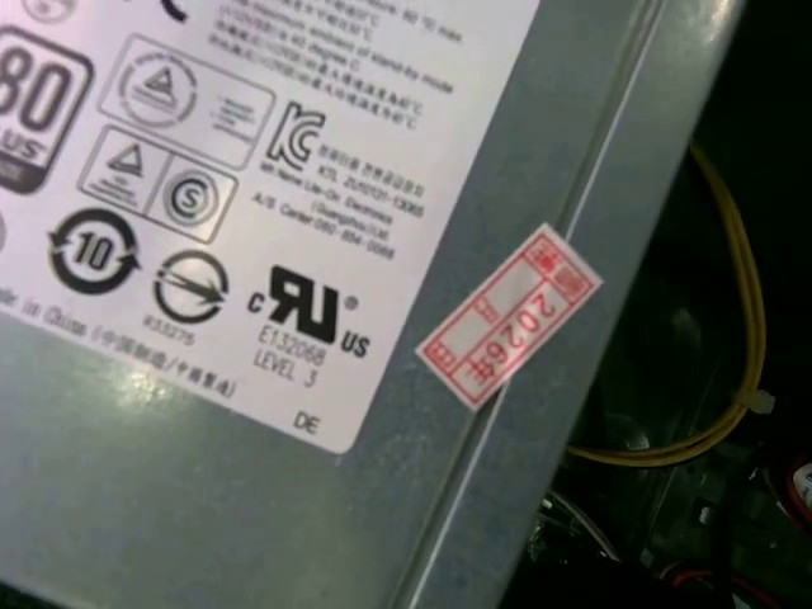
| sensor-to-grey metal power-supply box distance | 3.9 cm |
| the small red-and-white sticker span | 1.5 cm |
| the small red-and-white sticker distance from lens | 4.1 cm |
